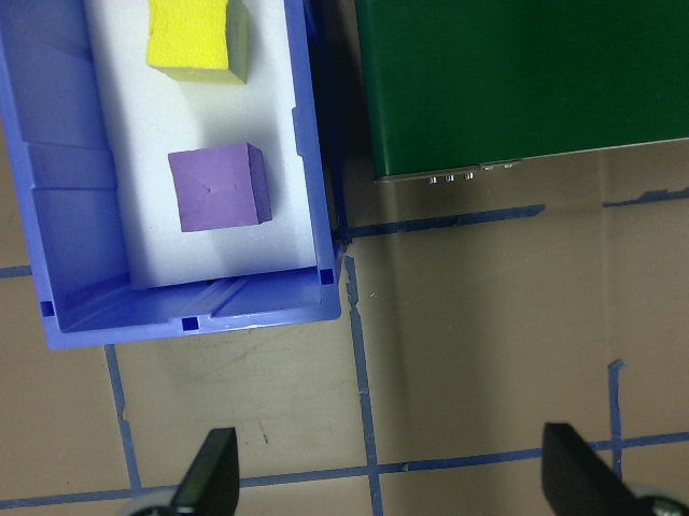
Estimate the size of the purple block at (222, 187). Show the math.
True size ≈ 6.9 cm
Opposite edges: (176, 194), (265, 181)
Size in pixels = sqrt((265 - 176)^2 + (194 - 181)^2) = 90 px
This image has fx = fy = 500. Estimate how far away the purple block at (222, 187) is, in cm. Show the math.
Distance from the camera = focal length * true size / size in pixels = 500 * 6.9 / 90 = 38.3 cm
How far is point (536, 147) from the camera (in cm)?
37.7
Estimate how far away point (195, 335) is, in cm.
48.2
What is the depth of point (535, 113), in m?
0.373
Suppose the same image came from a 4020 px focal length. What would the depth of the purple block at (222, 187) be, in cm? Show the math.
Distance from the camera = focal length * true size / size in pixels = 4020 * 6.9 / 90 = 308.2 cm
